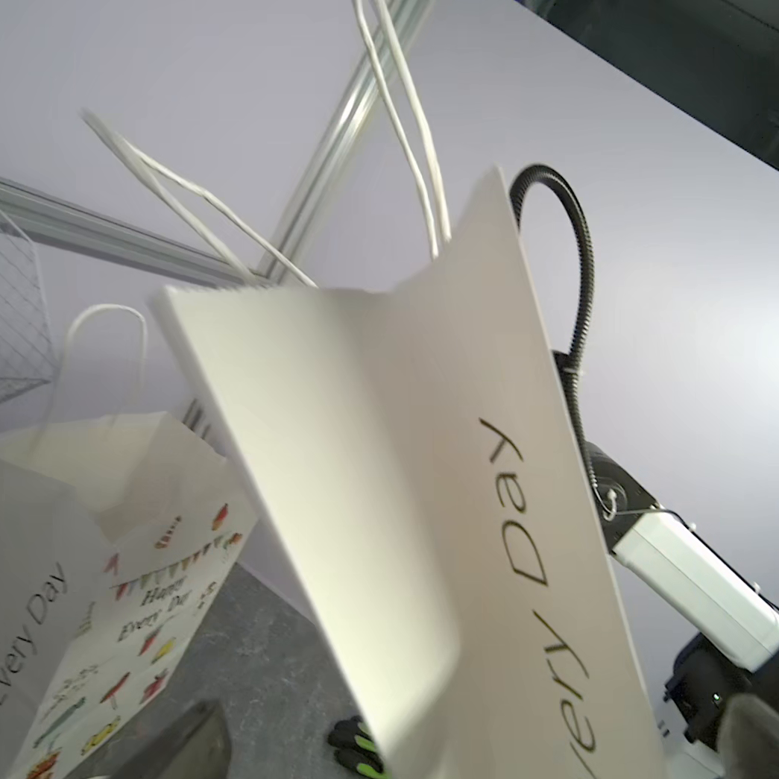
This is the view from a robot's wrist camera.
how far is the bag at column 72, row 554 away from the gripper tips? roughly 37.8cm
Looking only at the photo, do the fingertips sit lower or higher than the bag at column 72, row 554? lower
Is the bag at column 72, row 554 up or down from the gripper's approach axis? down
